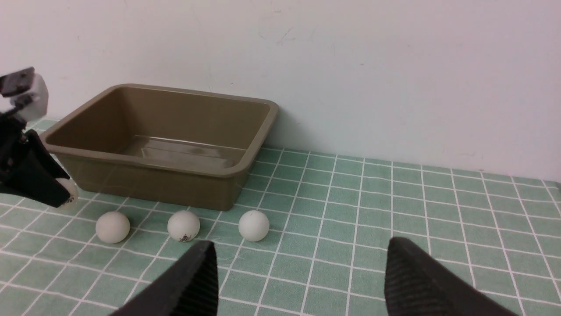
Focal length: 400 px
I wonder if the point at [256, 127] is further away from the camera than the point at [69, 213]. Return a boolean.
True
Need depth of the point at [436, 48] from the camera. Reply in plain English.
0.568 m or so.
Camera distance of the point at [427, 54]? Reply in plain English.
Its depth is about 0.577 m.
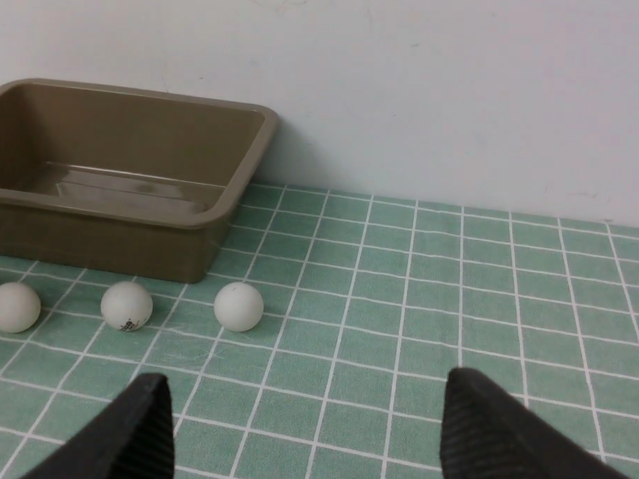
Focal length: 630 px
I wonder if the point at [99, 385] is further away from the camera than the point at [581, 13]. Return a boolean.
False
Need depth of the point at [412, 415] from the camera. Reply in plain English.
0.460 m or so.
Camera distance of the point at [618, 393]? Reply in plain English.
Its depth is about 0.488 m.
